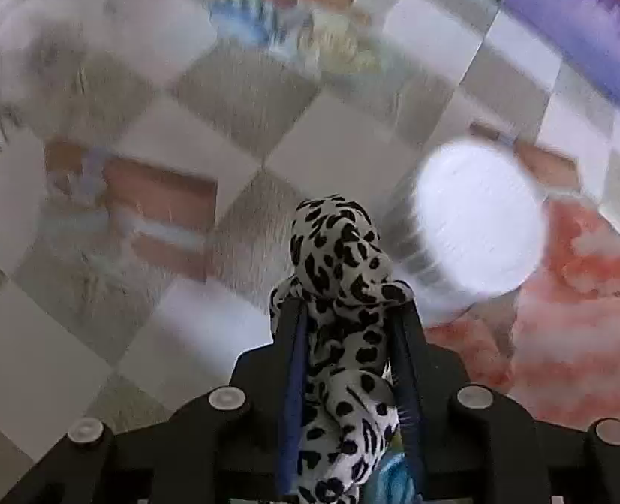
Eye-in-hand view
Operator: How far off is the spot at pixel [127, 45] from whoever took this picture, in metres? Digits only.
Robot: 0.226
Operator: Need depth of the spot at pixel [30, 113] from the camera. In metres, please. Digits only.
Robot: 0.203
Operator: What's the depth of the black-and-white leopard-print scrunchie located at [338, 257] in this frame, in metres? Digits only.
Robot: 0.116
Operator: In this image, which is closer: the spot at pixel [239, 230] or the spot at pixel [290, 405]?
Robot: spot at pixel [290, 405]
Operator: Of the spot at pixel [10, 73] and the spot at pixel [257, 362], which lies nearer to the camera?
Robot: spot at pixel [257, 362]
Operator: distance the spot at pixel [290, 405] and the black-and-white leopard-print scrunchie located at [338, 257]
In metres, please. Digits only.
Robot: 0.043
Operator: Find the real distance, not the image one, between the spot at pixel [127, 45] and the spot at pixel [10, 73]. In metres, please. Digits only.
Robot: 0.072
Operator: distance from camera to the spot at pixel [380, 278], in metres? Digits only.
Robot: 0.115
